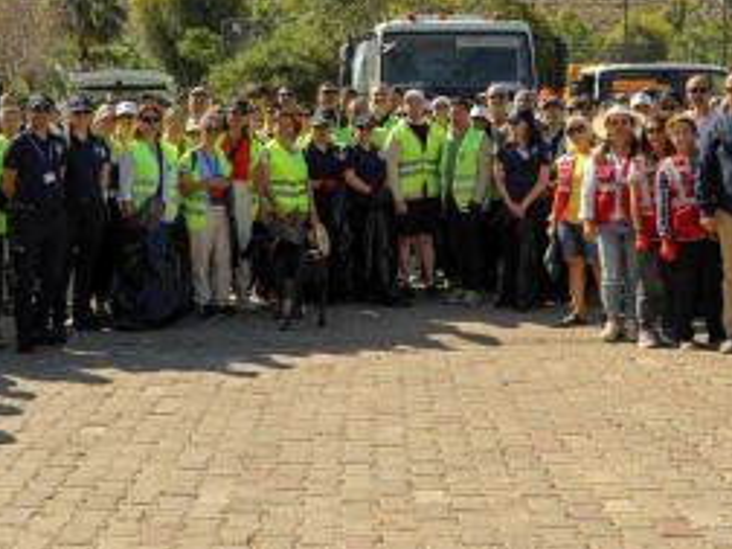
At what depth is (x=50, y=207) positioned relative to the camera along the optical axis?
34.7 ft

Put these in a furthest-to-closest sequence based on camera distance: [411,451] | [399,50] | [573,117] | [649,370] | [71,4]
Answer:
[71,4] > [399,50] > [573,117] > [649,370] > [411,451]

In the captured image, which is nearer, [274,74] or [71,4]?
[274,74]

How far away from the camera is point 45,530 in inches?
235

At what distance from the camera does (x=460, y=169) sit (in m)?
12.8

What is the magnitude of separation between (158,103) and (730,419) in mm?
5910

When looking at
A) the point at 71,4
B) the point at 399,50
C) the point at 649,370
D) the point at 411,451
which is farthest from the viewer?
the point at 71,4

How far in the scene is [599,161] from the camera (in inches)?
433

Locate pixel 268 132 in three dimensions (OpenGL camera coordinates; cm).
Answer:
(-90, 132, -1291)

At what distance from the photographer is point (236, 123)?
12600 mm

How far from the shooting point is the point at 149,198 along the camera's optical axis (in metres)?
11.6

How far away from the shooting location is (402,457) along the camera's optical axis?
23.7 feet

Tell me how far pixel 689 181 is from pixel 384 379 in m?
2.93

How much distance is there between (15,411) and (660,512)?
12.9ft

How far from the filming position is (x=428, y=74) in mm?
16904

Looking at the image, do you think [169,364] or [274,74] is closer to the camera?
[169,364]

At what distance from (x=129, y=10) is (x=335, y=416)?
69281 millimetres

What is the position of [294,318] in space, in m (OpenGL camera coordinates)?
(-0.61, -0.36, -11.90)

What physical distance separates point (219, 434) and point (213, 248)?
16.4 ft

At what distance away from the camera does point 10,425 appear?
791 cm

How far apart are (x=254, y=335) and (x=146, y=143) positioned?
6.02 feet

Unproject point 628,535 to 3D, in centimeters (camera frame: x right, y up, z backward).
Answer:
(107, -106, -592)

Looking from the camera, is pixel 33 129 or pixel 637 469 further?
pixel 33 129
